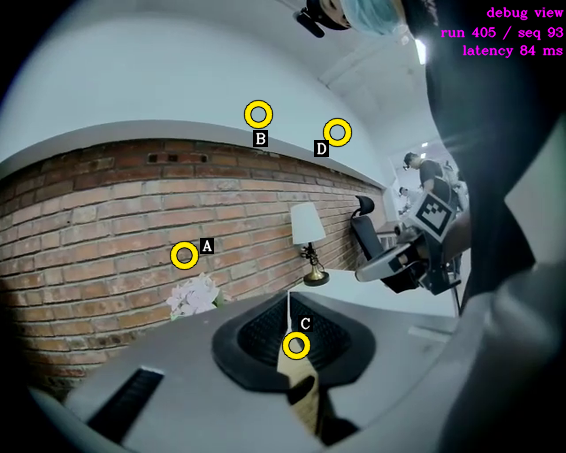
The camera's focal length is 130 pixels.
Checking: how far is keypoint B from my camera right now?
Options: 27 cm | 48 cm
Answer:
48 cm
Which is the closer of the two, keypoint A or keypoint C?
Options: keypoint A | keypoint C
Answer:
keypoint C
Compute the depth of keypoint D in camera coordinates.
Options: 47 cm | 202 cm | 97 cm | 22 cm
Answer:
97 cm
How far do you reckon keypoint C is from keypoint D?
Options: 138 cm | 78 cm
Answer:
138 cm
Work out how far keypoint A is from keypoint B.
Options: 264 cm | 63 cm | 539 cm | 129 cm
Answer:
63 cm
